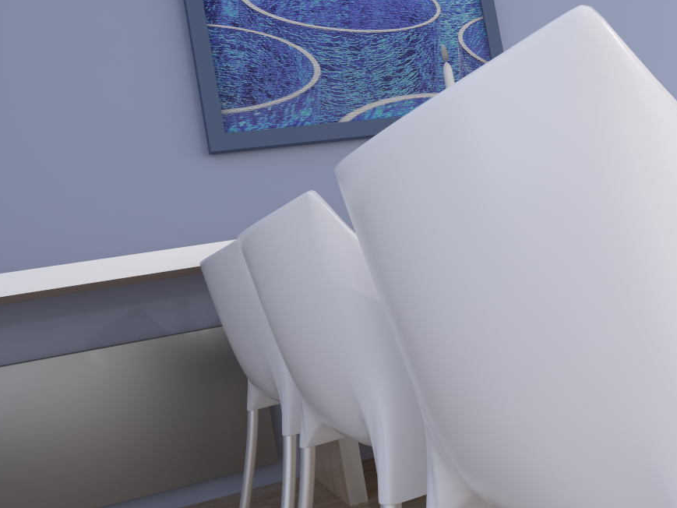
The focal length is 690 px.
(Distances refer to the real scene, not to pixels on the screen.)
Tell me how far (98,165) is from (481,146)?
2.16 m

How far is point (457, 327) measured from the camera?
1.69 feet

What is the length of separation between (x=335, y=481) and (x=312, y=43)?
1564 millimetres

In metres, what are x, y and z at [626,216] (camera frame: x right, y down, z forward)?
(0.16, -0.02, 0.39)

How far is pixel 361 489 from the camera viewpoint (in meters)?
2.08

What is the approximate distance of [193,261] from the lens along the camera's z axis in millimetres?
1994

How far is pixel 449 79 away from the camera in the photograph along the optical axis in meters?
1.26

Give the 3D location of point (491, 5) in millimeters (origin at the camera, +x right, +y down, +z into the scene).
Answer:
(631, -1023, 2836)

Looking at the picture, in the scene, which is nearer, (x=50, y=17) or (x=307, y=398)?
(x=307, y=398)

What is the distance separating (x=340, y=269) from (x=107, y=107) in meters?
1.76

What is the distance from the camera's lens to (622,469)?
436 mm

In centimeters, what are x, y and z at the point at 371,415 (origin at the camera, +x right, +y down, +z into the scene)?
(5, 22, 94)

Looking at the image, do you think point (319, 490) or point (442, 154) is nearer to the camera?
point (442, 154)

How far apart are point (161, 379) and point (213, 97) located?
3.26 ft

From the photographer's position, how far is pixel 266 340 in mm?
1493

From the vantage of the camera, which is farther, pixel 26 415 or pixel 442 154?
pixel 26 415

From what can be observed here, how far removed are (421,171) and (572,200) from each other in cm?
12

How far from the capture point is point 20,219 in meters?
2.29

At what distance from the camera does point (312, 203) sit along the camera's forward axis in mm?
925

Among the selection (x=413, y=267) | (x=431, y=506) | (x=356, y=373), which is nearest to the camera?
(x=413, y=267)

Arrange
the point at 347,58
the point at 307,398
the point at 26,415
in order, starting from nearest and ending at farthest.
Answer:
the point at 307,398 → the point at 26,415 → the point at 347,58

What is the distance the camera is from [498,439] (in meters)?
0.53

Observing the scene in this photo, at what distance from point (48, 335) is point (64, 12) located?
3.65 ft
